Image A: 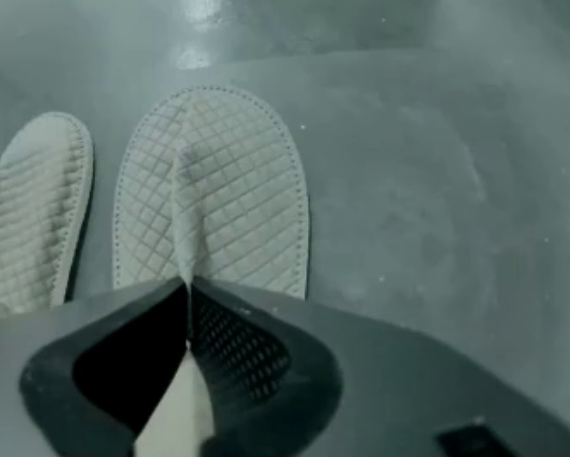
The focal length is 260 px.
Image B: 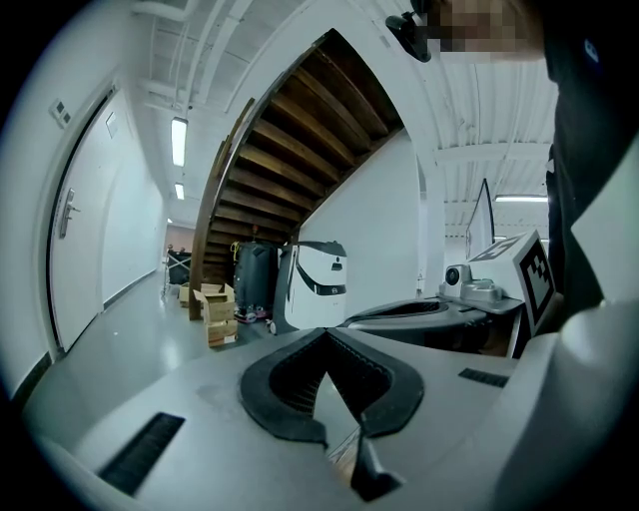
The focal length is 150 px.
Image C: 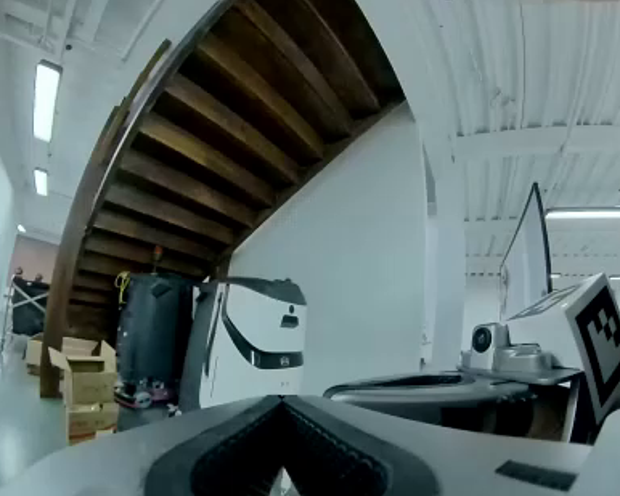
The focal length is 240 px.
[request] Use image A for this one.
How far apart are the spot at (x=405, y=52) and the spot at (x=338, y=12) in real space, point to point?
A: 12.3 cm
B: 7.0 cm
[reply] B
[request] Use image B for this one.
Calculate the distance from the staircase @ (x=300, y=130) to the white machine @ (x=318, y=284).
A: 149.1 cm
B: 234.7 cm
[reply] A
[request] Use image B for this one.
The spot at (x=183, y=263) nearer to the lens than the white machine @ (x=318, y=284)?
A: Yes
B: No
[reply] B
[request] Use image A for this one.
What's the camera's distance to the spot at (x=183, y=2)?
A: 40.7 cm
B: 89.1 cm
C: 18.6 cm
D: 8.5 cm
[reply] C
